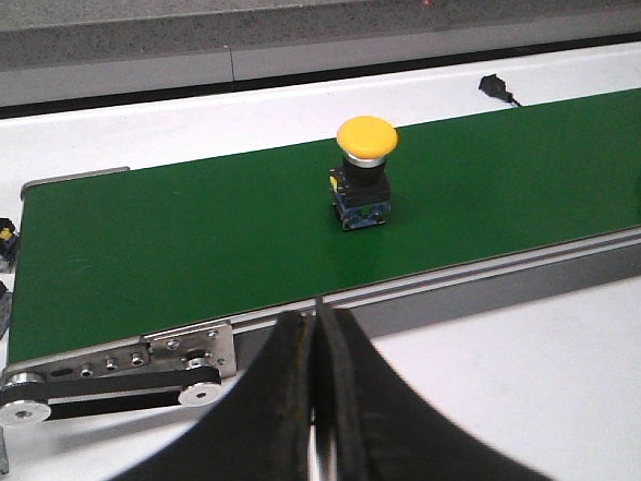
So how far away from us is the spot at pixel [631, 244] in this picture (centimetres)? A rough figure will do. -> About 40 centimetres.
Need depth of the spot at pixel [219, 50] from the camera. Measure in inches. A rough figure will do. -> About 22 inches.
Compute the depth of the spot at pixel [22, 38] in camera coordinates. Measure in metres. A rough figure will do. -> About 0.49 metres.
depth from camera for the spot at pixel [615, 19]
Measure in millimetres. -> About 657 millimetres.
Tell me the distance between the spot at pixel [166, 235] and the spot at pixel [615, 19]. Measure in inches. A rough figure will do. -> About 24 inches.
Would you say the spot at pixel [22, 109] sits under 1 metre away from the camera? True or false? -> True.
